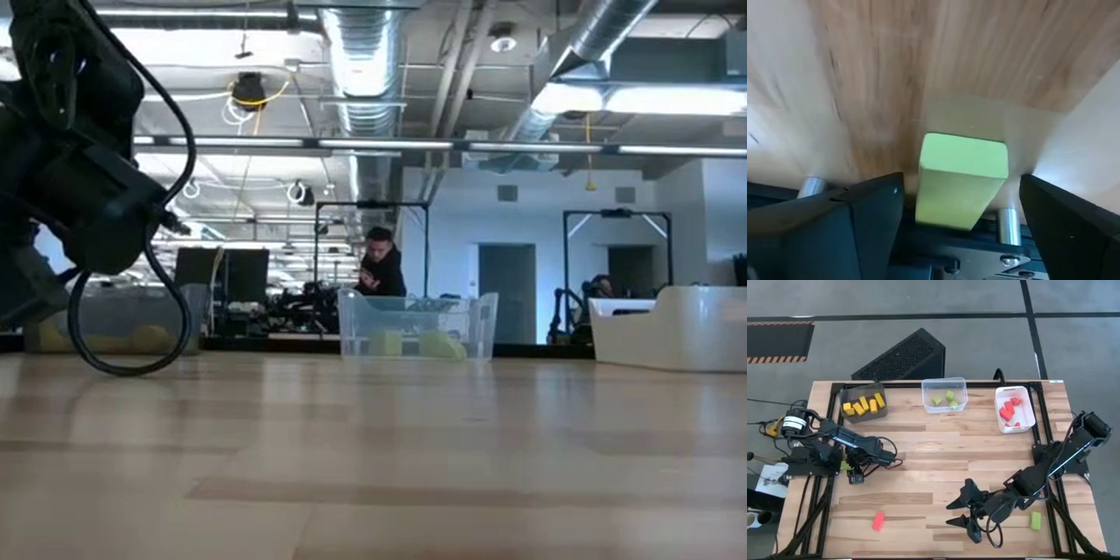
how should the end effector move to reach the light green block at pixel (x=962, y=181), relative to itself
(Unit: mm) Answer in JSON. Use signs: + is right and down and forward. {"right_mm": -2, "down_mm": -12, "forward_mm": -16}
